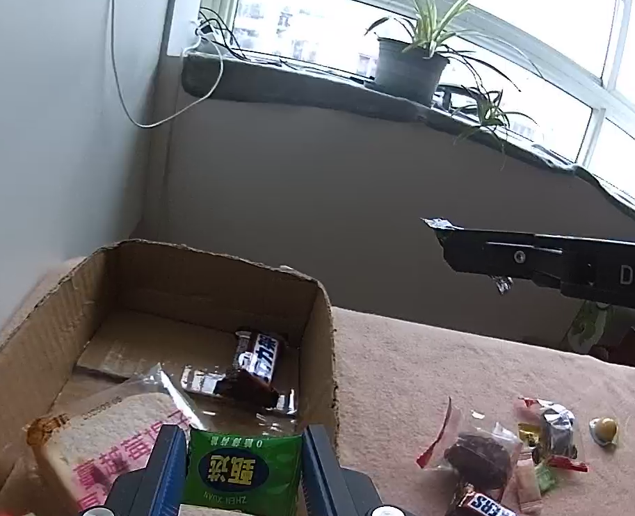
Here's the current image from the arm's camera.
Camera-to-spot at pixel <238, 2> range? 1.3 m
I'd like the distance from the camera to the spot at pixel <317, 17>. 1.3 m
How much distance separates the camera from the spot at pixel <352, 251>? 0.9 m
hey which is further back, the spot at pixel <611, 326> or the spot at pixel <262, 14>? the spot at pixel <262, 14>
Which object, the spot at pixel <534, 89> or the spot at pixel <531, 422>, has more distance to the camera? the spot at pixel <534, 89>
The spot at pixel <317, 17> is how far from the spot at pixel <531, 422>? 1.4 m
